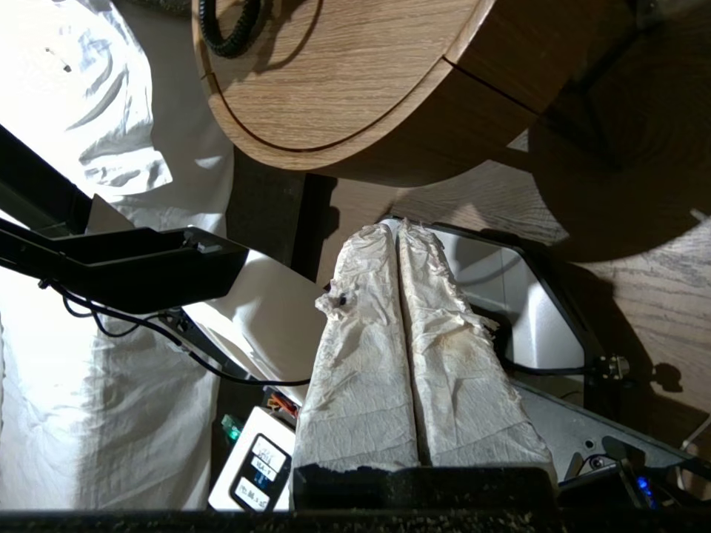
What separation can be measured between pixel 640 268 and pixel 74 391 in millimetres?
1024

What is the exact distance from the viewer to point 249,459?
22.56 inches

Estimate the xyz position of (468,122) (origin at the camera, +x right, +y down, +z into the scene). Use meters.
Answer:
(0.092, -0.118, 0.392)

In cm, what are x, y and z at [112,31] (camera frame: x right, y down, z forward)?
(-37.2, -36.0, 72.1)

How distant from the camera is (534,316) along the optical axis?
0.643 metres

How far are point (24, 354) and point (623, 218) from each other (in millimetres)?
1202

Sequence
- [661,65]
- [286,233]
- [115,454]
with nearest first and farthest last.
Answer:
[661,65] → [115,454] → [286,233]

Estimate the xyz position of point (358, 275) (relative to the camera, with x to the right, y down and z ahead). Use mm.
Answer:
(1, 2, 100)

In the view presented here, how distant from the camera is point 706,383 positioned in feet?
2.386

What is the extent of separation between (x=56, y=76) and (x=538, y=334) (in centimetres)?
82.2

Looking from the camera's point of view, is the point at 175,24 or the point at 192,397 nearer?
the point at 175,24

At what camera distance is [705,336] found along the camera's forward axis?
72.5 cm

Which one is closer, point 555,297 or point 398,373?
point 398,373

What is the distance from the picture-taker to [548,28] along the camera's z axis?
1.175 ft

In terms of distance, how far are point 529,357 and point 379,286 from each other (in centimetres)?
60.3

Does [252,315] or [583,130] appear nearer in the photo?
[252,315]

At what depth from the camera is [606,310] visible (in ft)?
2.673

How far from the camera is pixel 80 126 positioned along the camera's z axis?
757 mm

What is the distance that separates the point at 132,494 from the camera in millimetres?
984

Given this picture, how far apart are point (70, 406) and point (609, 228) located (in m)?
1.025

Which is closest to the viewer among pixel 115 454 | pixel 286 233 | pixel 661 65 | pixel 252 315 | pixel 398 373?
pixel 398 373

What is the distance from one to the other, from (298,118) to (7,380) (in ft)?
3.726

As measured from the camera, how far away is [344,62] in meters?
0.397
